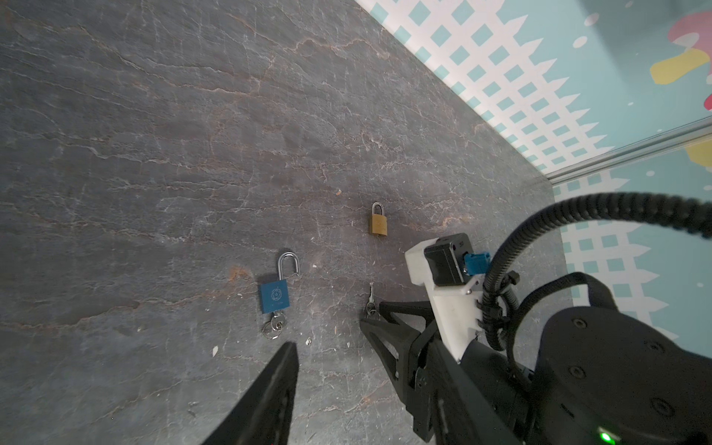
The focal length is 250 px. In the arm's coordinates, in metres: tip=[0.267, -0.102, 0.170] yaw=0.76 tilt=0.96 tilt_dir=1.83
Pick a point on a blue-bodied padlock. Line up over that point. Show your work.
Blue-bodied padlock: pixel (273, 291)
Where the gripper would land: (253, 330)
Gap right in the picture ≈ 0.011 m
Gap up in the picture ≈ 0.031 m
Picture right, in the arm's axes = (cos(yaw), sin(yaw)) = (cos(0.76), sin(0.76)) = (0.725, 0.689)
Picture up, in the arm's axes = (-sin(yaw), cos(yaw)) = (-0.689, 0.725)
Move = gap right × picture right + gap up × picture up = 0.011 × (0.725, 0.689) + 0.031 × (-0.689, 0.725) = (-0.013, 0.030) m
New position = tip + move = (0.267, -0.102) + (-0.013, 0.030) = (0.254, -0.072) m
Distance to move = √((-0.013)² + 0.030²) = 0.033 m
Lined up to begin with (within 0.02 m)? 0.033 ≥ 0.02, so no
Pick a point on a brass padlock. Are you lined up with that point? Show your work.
Brass padlock: pixel (379, 224)
Where the gripper would land: (253, 330)
Gap right in the picture ≈ 0.137 m
Gap up in the picture ≈ 0.112 m
Picture right, in the arm's axes = (cos(yaw), sin(yaw)) = (cos(0.76), sin(0.76)) = (0.725, 0.689)
Picture up, in the arm's axes = (-sin(yaw), cos(yaw)) = (-0.689, 0.725)
Move = gap right × picture right + gap up × picture up = 0.137 × (0.725, 0.689) + 0.112 × (-0.689, 0.725) = (0.022, 0.176) m
New position = tip + move = (0.267, -0.102) + (0.022, 0.176) = (0.289, 0.074) m
Distance to move = √(0.022² + 0.176²) = 0.177 m
Lined up (within 0.02 m)? 0.177 ≥ 0.02, so no
